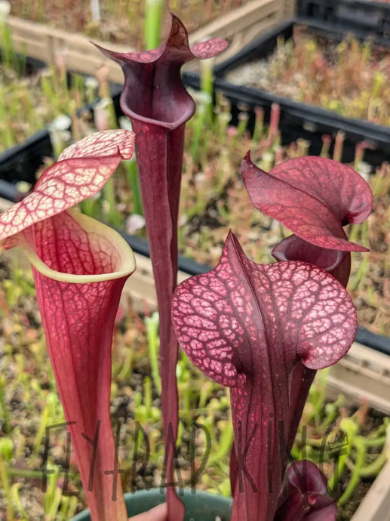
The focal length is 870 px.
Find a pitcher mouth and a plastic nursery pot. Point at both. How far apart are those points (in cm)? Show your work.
Pitcher mouth: at (93, 277), depth: about 40.3 cm
Plastic nursery pot: at (189, 499), depth: about 56.5 cm
Difference in the image plane: about 15.3 cm
Depth difference = 56.5 - 40.3 = 16.2 cm
Total distance = sqrt(difference in the image plane^2 + depth difference^2) = sqrt(15.3^2 + 16.2^2) = 22.3 cm
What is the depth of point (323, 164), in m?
0.428
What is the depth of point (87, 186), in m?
0.382
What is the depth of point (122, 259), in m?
0.419
